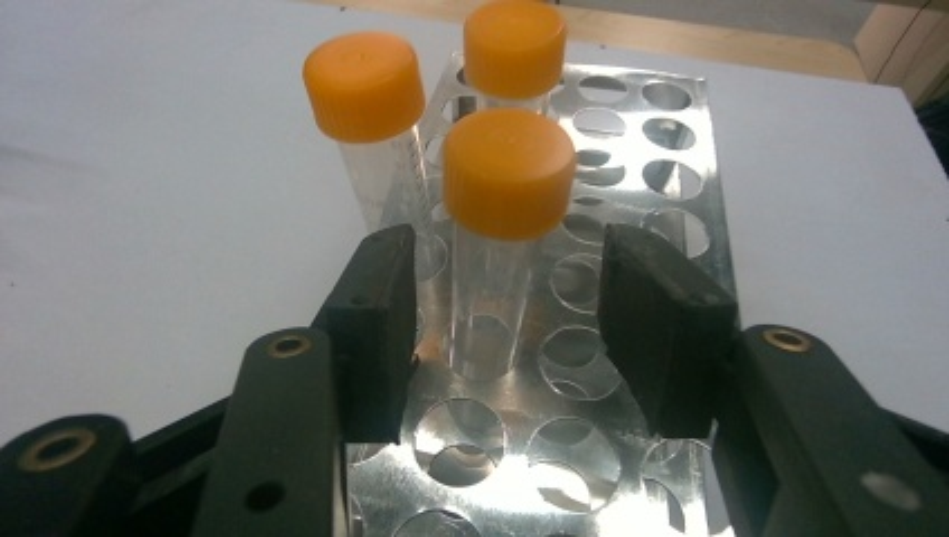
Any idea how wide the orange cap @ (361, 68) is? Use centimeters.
2.0 cm

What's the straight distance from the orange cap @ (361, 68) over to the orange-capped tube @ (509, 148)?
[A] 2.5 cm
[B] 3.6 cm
B

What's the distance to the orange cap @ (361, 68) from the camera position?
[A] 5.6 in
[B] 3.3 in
B

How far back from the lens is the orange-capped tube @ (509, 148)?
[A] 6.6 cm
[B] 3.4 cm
A

